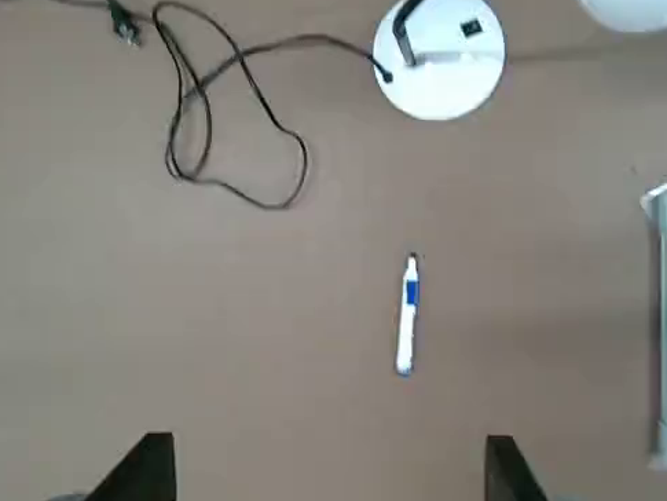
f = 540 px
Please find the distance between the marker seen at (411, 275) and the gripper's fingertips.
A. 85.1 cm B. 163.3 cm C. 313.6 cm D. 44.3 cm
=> D
